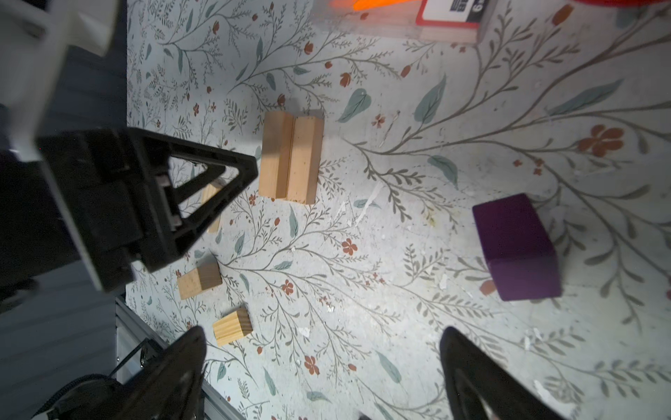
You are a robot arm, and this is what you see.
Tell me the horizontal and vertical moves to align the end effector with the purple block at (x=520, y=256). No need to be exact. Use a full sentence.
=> Lining up the fingers on the purple block at (x=520, y=256) means moving them 10 cm right and 1 cm up.
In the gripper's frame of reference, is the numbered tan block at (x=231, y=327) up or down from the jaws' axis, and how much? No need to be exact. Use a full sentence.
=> The up/down offset of the numbered tan block at (x=231, y=327) from the tool axis, in the gripper frame, is 17 cm down.
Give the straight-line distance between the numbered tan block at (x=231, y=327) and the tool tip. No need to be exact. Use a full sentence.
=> From the fingertips, the distance to the numbered tan block at (x=231, y=327) comes to 24 cm.
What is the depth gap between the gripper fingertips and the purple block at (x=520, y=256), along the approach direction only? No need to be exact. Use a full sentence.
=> The approach depth from the fingertips to the purple block at (x=520, y=256) is about 3 cm.
